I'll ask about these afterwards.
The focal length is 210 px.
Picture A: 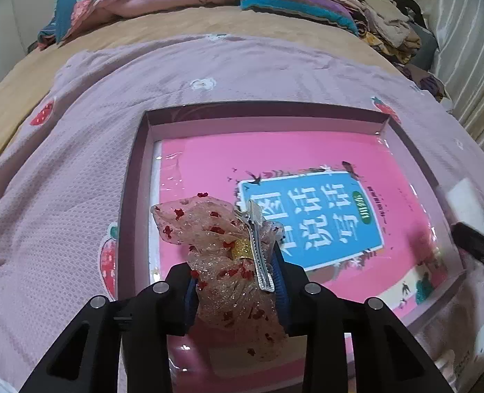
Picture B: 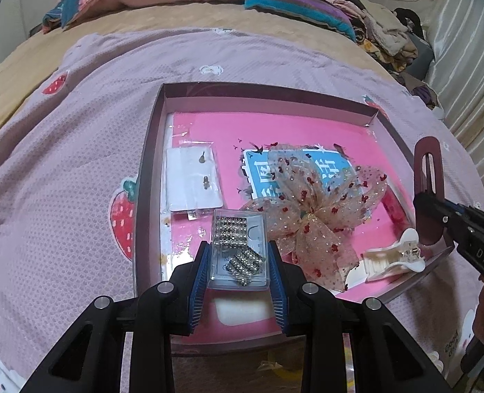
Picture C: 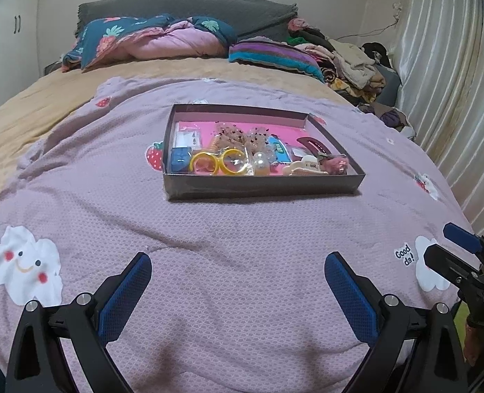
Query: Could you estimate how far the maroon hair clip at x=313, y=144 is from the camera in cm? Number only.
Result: 35.7
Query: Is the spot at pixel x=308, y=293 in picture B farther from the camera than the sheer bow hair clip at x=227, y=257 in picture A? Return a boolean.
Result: False
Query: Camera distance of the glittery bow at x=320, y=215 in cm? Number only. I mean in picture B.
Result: 15.1
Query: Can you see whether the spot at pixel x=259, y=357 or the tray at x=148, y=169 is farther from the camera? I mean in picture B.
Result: tray at x=148, y=169
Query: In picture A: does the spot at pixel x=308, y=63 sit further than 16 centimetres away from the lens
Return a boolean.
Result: True
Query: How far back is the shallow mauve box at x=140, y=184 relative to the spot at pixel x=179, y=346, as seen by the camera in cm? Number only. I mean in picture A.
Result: 4.2
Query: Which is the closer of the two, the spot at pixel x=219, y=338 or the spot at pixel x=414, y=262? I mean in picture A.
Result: spot at pixel x=219, y=338
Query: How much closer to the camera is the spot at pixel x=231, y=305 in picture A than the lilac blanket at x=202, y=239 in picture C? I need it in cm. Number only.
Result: 13.1
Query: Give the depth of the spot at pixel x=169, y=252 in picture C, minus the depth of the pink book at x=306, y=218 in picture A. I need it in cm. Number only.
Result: 3.2
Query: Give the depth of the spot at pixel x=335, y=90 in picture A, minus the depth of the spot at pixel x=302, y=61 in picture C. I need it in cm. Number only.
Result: -80.1
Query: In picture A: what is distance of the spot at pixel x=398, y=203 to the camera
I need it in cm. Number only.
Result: 19.0
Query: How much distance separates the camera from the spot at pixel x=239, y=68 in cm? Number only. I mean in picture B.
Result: 28.7
